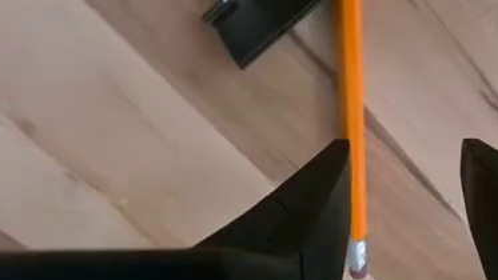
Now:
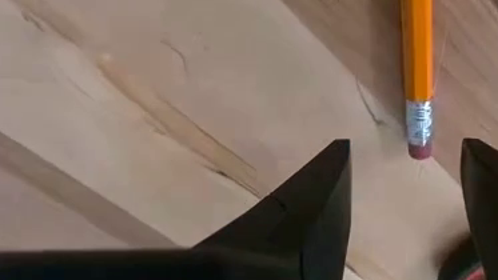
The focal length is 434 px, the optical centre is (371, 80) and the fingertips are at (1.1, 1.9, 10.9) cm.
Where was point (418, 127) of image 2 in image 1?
[356, 259]
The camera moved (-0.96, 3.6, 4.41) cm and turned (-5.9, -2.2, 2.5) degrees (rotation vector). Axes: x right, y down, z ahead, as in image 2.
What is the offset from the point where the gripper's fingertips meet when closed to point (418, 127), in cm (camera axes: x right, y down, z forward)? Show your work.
Same point in image 1: (356, 259)
Lens distortion: small
With the camera's turn undone = (356, 259) rotated by (5.9, 2.2, -2.5) degrees = (380, 209)
Disparity in y = 209 - 127 = 82 px
Pixels from centre = 209 - 80 = 129 px
Depth = (focal length × move down - pixels from centre × move ahead) / disparity = (434 × 3.6 - 129 × 4.41) / 82 = (1562.4 - 568.89) / 82 = 993.51 / 82 = 12.1 cm
Right of the camera = (x - centre x) × depth / focal length = (418 - 371) × 12.1 / 434 = 1.3 cm
Down from the camera = (y - centre y) × depth / focal length = (127 - 80) × 12.1 / 434 = 1.3 cm
From the fingertips = (right, down, depth) - fingertips = (1.3, 1.3, 12.1) - (1.1, 1.9, 10.9) = (0.2, -0.6, 1.2) cm
Between the fingers? maybe
